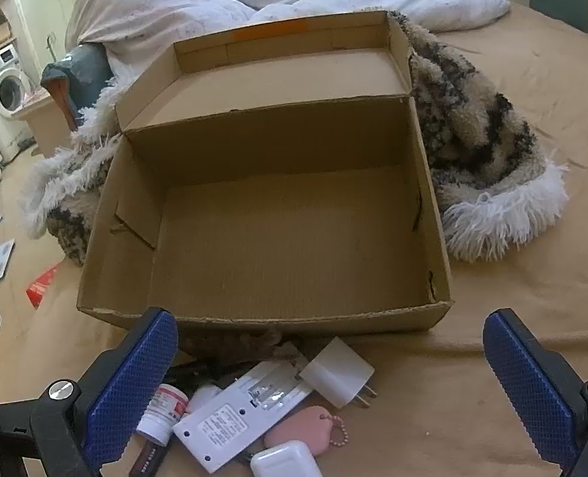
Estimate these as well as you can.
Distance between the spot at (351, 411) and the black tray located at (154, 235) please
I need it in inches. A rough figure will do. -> The camera can't see the black tray from here.
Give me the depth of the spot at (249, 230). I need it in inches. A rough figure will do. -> roughly 15 in
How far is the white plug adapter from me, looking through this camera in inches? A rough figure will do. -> roughly 10 in
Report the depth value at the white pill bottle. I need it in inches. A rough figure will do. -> roughly 10 in
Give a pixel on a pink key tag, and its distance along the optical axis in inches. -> (303, 427), 10 in
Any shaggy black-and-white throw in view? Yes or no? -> yes
